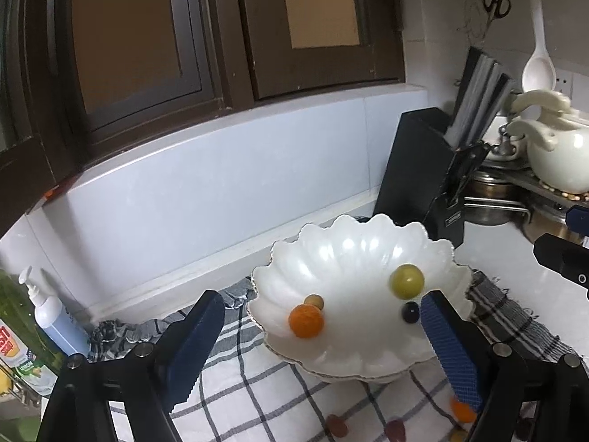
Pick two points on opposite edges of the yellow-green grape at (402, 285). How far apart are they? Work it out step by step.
Physical size ~ 4.7 cm
Edges: (394, 294), (419, 269)
Size in the image = sqrt((419 - 394)**2 + (294 - 269)**2) = 35 px
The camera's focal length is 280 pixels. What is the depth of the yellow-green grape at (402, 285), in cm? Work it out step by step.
Distance = focal length * physical size / size in the image = 280 * 4.7 / 35 = 37.6 cm
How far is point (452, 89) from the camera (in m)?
0.532
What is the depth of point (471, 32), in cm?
42.1
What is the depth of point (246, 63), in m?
0.379
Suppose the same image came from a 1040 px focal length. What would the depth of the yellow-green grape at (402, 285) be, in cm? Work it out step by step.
Distance = focal length * physical size / size in the image = 1040 * 4.7 / 35 = 139.7 cm
